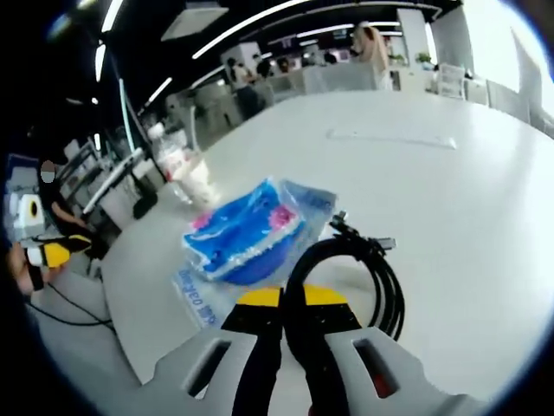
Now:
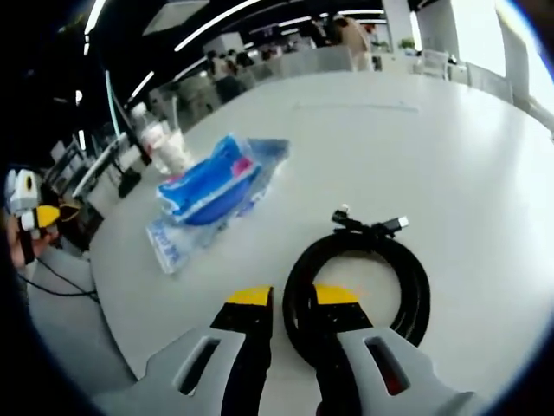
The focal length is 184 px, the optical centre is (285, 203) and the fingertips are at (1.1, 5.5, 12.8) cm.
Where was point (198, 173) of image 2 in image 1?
[231, 224]
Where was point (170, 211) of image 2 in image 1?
[200, 267]
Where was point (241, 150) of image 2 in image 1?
[280, 199]
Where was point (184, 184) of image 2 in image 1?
[216, 235]
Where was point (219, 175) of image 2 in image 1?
[255, 226]
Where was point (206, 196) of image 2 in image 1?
[243, 252]
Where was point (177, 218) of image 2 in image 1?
[210, 275]
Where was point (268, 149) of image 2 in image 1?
[312, 200]
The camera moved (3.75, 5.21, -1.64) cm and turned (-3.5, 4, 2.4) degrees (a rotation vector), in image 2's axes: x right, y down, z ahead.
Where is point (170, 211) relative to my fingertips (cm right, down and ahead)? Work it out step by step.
Same point in image 1: (200, 267)
Lens distortion: too large to triangulate
Depth ≈ 19.2 cm
Right of the camera ≈ -14.1 cm
Down from the camera ≈ 1.1 cm
From the fingertips = (right, down, depth) - fingertips = (-14.1, 1.1, 19.2) - (1.1, 5.5, 12.8) = (-15.2, -4.4, 6.4) cm
Is that point where the fingertips would close? no
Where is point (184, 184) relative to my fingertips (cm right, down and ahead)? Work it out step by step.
Same point in image 1: (216, 235)
Lens distortion: too large to triangulate
Depth ≈ 20.6 cm
Right of the camera ≈ -12.7 cm
Down from the camera ≈ -2.4 cm
From the fingertips = (right, down, depth) - fingertips = (-12.7, -2.4, 20.6) - (1.1, 5.5, 12.8) = (-13.8, -7.9, 7.8) cm
Is that point where the fingertips would close? no
